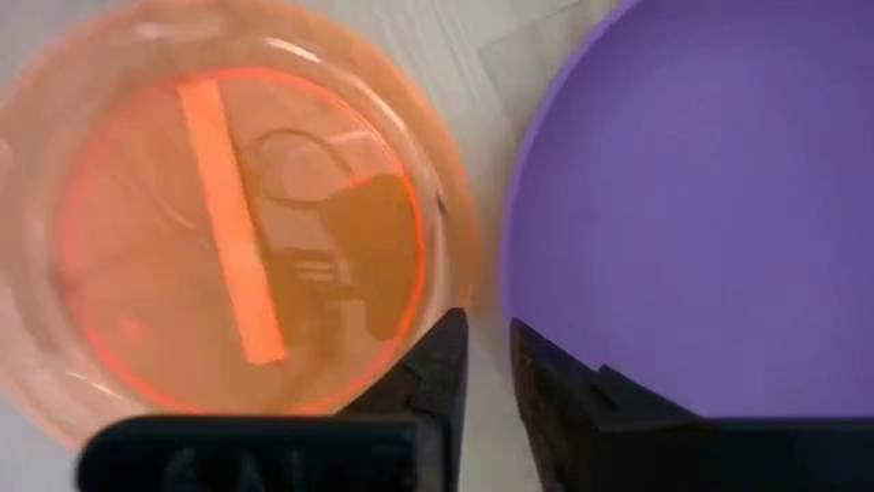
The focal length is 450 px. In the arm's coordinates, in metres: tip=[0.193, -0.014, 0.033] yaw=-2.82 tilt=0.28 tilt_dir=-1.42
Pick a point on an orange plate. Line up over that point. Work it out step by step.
Orange plate: at (137, 246)
Spot straight below the gripper: (462, 290)
Gap right in the image ≈ -0.113 m
Gap up in the image ≈ 0.015 m
Image right, in the arm's axes = (cos(yaw), sin(yaw)) = (cos(-2.82), sin(-2.82)) = (-0.949, -0.316)
Image up, in the arm's axes = (-sin(yaw), cos(yaw)) = (0.316, -0.949)
Move = gap right · image right + gap up · image up = -0.113 · (-0.949, -0.316) + 0.015 · (0.316, -0.949) = (0.112, 0.021) m
Goal = tip + move = (0.193, -0.014) + (0.112, 0.021) = (0.305, 0.007) m
Distance to move = √(0.112² + 0.021²) = 0.114 m
Lined up already (within 0.02 m)? 0.114 ≥ 0.02, so no
